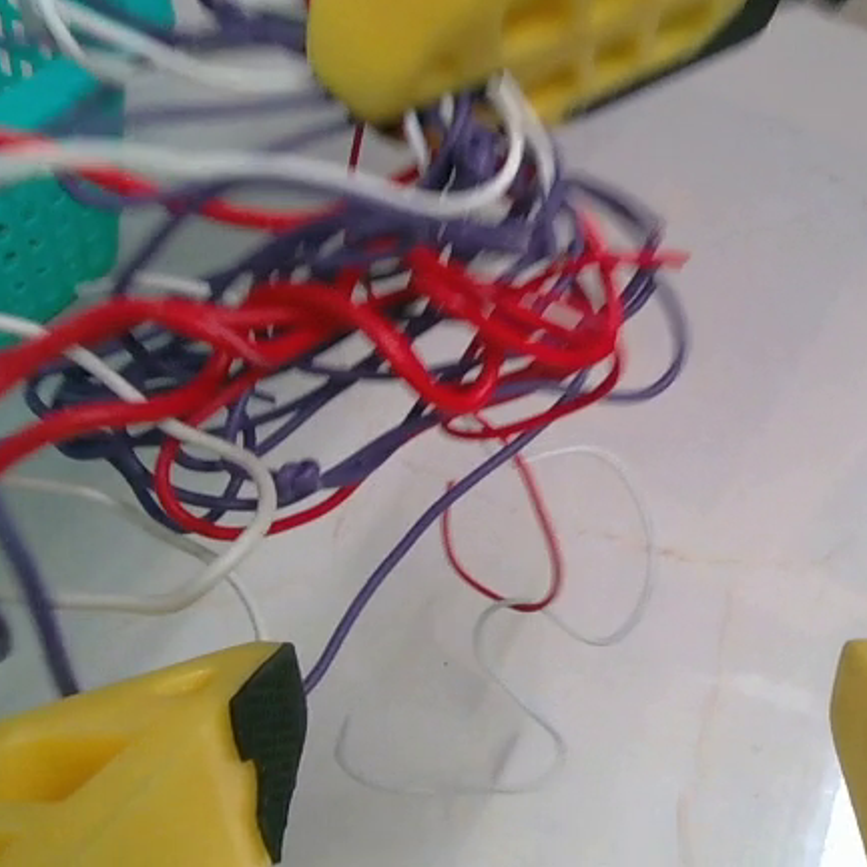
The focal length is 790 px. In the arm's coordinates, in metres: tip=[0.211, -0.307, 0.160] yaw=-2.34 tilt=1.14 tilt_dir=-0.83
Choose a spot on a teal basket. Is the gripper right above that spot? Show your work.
Teal basket: pixel (33, 243)
Spot straight below the gripper: below the picture
Gap right in the picture ≈ -0.158 m
Gap up in the picture ≈ 0.162 m
Picture right, in the arm's axes = (cos(yaw), sin(yaw)) = (cos(-2.34), sin(-2.34)) = (-0.696, -0.718)
Picture up, in the arm's axes = (-sin(yaw), cos(yaw)) = (0.718, -0.696)
Move = gap right × picture right + gap up × picture up = -0.158 × (-0.696, -0.718) + 0.162 × (0.718, -0.696) = (0.226, 0.001) m
Goal = tip + move = (0.211, -0.307) + (0.226, 0.001) = (0.437, -0.306) m
Distance to move = √(0.226² + 0.001²) = 0.226 m
Lined up (within 0.02 m)? 0.226 ≥ 0.02, so no
